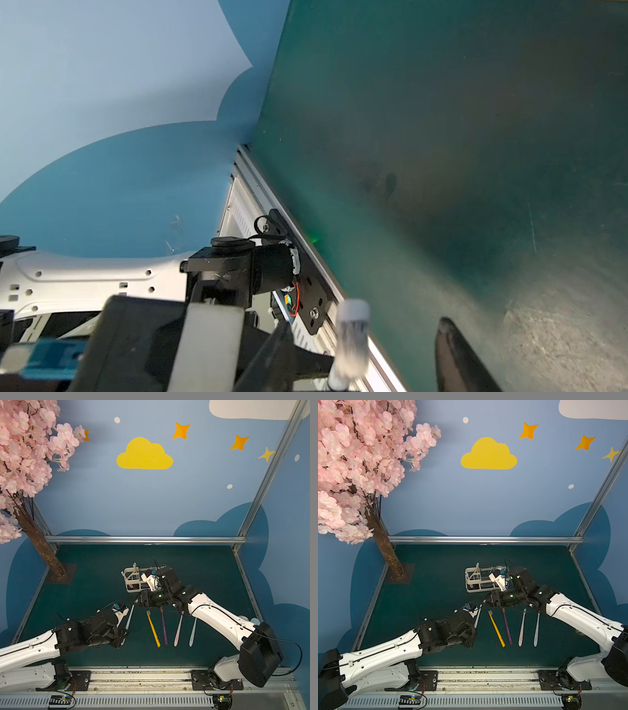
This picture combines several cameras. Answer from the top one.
* **point-to-point distance point column 541, row 226–point column 573, row 126 (cm):** 7.2
* **point-to-point distance point column 356, row 225–point column 433, row 121 (cm):** 15.5
* **point-to-point distance point column 578, row 218–point column 349, row 117 (cm):** 27.1
* **distance from camera to point column 578, row 218 (cm):** 19.5
* **foreground pick, point column 433, row 121 vs point column 356, row 225:** point column 433, row 121
* **larger camera distance point column 467, row 185 or point column 349, row 117:** point column 349, row 117
